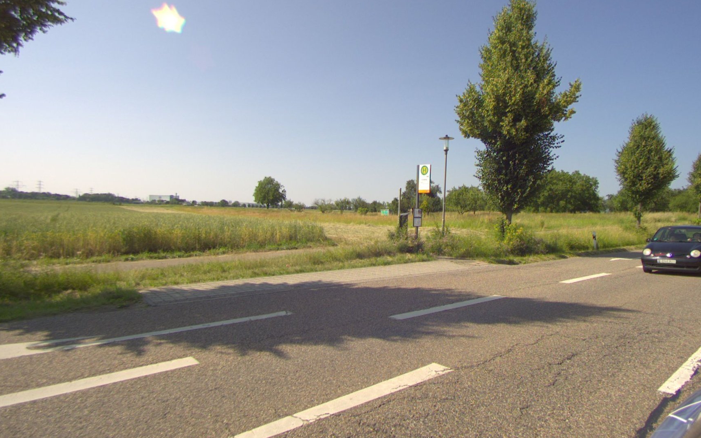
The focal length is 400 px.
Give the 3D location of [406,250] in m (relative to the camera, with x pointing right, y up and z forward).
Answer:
(2.05, -1.10, 14.59)

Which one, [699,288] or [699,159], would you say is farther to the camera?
[699,159]

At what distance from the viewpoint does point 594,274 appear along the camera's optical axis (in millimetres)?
11224

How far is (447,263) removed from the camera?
13671mm

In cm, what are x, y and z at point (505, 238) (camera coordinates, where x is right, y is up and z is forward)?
(717, -89, 1854)

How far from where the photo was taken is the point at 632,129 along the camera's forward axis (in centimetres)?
3287

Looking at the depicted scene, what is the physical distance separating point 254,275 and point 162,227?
20.1ft

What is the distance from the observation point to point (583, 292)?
8.41m

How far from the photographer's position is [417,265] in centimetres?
1286

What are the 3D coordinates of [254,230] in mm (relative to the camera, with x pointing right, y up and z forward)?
(-4082, -482, 17201)

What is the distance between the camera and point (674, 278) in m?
10.8

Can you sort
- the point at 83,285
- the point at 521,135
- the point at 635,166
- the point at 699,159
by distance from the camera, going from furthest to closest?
the point at 699,159 → the point at 635,166 → the point at 521,135 → the point at 83,285

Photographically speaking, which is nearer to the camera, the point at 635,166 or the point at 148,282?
the point at 148,282

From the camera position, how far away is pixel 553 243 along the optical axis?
66.4ft

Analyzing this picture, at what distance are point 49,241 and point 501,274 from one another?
44.5ft

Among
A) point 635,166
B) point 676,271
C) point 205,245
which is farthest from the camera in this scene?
point 635,166

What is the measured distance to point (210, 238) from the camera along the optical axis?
15.6m

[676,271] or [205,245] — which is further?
[205,245]

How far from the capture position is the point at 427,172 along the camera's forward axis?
48.2 ft

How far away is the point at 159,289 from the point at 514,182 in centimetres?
1541

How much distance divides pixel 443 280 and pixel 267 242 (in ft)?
29.0

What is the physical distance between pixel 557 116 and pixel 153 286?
16.3 meters

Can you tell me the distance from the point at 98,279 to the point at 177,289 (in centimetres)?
174
